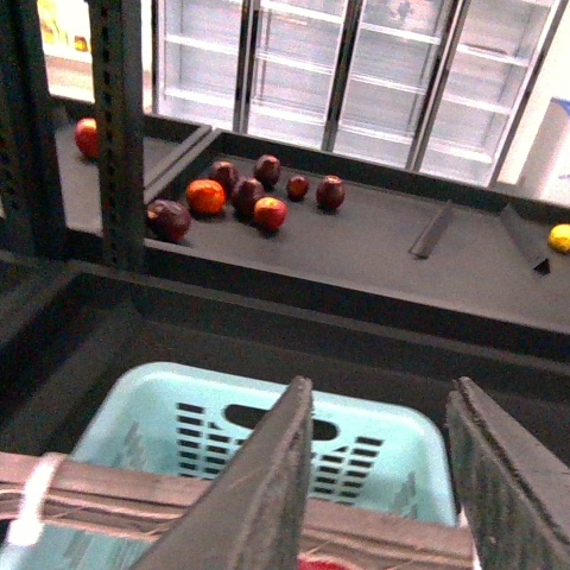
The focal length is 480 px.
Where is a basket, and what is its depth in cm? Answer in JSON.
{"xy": [170, 418], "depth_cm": 42.9}
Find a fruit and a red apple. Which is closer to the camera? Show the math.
Fruit: pixel (204, 195), depth: about 107.1 cm
Red apple: pixel (297, 187), depth: about 126.5 cm
Comparison: 107.1 < 126.5
Answer: fruit
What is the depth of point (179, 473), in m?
0.461
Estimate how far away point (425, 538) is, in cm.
22.1
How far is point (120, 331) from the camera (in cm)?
69.6
